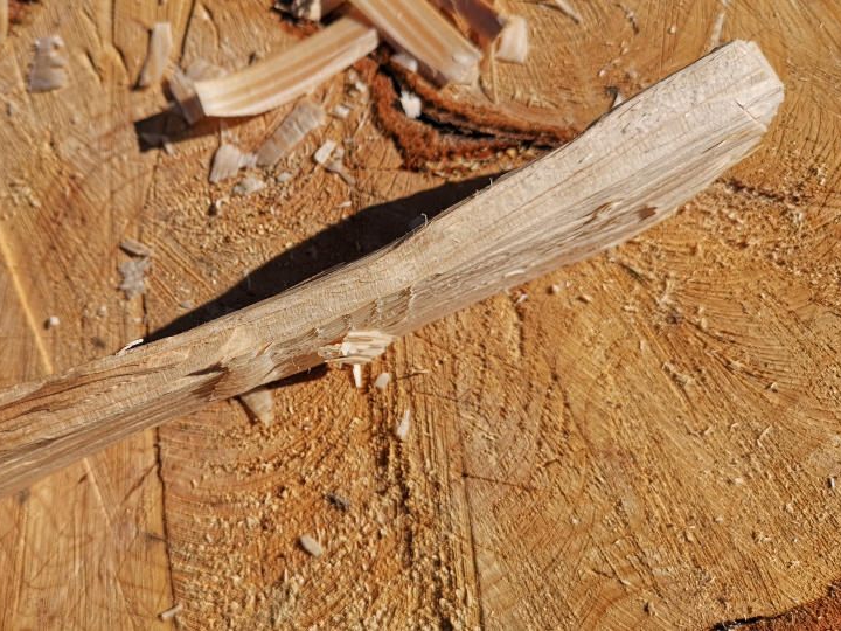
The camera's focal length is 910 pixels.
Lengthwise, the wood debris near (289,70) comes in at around 5 cm.
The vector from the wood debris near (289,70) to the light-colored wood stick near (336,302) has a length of 8 cm.
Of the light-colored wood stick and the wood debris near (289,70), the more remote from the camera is the wood debris.
